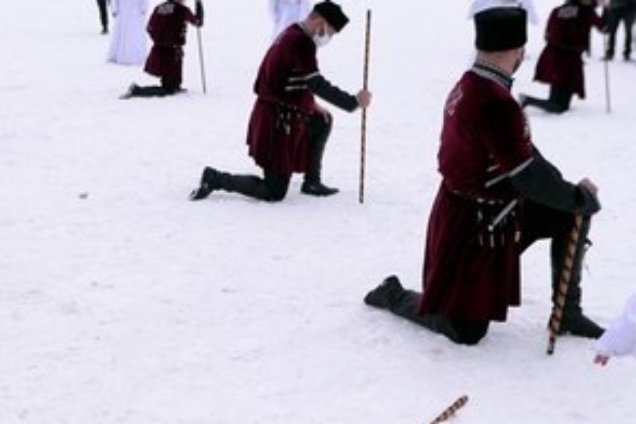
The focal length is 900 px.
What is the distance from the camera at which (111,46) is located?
15.0m

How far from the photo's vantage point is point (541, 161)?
14.9ft

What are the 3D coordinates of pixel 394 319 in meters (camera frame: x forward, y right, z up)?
(5.29, 0.43, -0.61)

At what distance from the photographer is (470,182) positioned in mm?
4730

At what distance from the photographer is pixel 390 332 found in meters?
5.12

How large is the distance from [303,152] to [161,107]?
177 inches

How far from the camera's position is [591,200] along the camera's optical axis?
4.54 metres

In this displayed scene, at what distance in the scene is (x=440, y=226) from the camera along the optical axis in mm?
4862

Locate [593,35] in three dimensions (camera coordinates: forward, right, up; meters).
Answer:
(21.28, 6.28, 4.08)

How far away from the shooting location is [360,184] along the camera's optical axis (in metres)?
7.83

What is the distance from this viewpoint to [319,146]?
7710 mm

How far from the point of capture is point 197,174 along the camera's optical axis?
27.3 ft

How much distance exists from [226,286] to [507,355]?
1.75m

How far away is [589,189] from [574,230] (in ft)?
1.48

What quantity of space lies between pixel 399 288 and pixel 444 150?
37.4 inches

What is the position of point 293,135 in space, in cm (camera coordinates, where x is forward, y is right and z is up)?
(733, -21, 63)

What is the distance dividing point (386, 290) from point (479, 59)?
150cm
